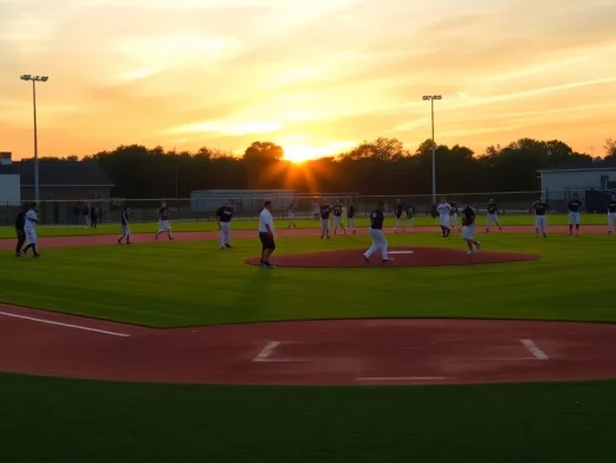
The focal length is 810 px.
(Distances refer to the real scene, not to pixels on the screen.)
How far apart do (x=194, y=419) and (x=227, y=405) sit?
0.65 meters

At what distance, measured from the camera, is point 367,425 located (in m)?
7.48

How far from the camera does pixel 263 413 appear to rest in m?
8.09

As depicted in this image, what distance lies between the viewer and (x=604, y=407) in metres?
7.92

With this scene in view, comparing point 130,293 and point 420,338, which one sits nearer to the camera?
point 420,338

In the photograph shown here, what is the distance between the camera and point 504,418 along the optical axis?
759 cm

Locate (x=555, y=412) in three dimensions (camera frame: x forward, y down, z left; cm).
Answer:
(776, 175, -239)

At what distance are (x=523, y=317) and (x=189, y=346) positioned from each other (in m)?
6.03

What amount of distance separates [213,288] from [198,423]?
12506mm

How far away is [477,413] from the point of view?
25.6 ft

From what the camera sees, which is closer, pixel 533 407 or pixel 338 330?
pixel 533 407

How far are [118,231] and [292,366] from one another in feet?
149

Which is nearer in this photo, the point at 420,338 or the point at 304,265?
the point at 420,338

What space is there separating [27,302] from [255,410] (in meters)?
11.6

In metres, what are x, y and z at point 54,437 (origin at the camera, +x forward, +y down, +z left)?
(7.39, 1.83, 2.25)

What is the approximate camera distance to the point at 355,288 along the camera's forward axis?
1977 centimetres

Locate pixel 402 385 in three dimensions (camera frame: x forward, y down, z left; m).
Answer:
(9.39, 1.78, -1.10)

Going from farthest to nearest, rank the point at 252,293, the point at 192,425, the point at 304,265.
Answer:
the point at 304,265 → the point at 252,293 → the point at 192,425

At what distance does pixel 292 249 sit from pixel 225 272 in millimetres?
10124

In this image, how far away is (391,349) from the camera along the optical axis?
467 inches

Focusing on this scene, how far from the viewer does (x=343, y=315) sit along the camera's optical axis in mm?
15401

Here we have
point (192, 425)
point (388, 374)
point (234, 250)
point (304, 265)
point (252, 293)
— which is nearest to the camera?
point (192, 425)

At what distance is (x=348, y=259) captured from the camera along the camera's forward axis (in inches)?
1079
